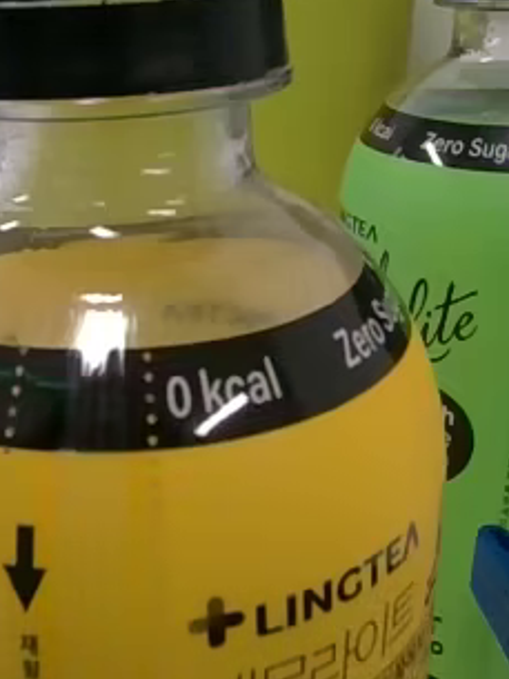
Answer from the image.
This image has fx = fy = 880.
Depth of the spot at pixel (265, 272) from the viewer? about 7.2 cm
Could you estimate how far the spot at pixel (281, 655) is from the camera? about 6.9 cm
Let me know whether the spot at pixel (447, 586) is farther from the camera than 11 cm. yes
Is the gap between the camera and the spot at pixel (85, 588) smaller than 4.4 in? yes
